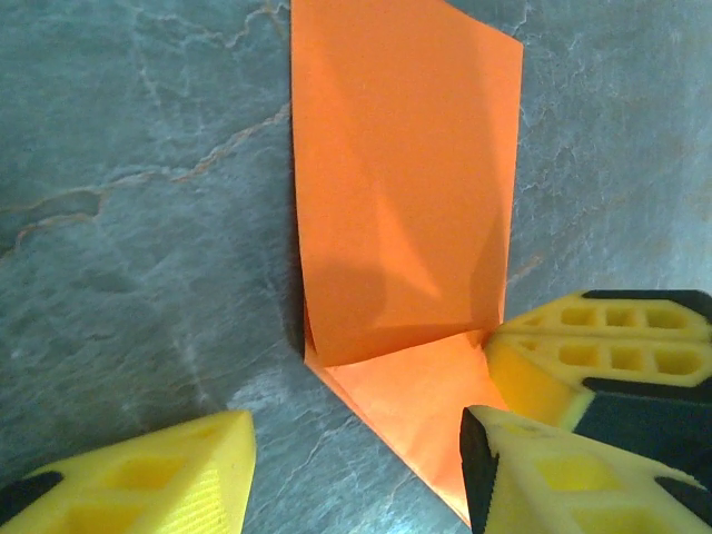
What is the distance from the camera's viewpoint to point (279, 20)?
0.09m

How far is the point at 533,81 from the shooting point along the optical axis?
0.553 ft

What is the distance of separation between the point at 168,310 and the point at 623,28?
0.26 metres

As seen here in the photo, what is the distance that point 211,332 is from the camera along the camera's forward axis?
3.57 inches

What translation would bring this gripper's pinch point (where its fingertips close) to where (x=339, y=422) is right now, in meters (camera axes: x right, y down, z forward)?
(-0.004, 0.007, 0.026)

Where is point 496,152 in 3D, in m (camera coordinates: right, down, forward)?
(0.052, -0.041, 0.156)

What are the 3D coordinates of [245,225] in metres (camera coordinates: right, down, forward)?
(-0.022, -0.009, 0.093)

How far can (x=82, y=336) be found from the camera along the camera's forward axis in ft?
0.24

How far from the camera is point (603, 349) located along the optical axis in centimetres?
13.2

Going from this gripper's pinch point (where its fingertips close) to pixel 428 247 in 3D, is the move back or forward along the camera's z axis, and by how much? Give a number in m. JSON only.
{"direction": "forward", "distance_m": 0.041}

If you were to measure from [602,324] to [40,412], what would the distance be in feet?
0.50

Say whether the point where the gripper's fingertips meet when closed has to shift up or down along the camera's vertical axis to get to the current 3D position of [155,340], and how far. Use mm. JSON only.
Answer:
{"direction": "up", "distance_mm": 21}

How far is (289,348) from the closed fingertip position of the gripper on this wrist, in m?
0.03

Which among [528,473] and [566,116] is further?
[566,116]

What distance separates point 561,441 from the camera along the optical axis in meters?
0.07

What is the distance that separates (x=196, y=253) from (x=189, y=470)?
0.130ft

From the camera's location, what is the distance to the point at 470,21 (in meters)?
0.14

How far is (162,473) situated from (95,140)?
5.7 centimetres

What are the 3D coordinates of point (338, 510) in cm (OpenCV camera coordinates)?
(-0.3, 6.9, 12.3)

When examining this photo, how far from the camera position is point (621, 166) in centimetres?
24.9

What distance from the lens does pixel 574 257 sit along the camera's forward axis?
8.55 inches

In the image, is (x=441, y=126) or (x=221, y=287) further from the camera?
(x=441, y=126)

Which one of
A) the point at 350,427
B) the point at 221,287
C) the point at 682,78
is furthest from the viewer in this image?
the point at 682,78

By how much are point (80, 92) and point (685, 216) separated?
0.46 meters

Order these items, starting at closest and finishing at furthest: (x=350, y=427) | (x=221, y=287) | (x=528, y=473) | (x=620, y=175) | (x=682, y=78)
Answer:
(x=528, y=473) < (x=221, y=287) < (x=350, y=427) < (x=620, y=175) < (x=682, y=78)

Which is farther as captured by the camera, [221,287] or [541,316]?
[541,316]

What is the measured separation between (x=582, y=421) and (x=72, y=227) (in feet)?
0.44
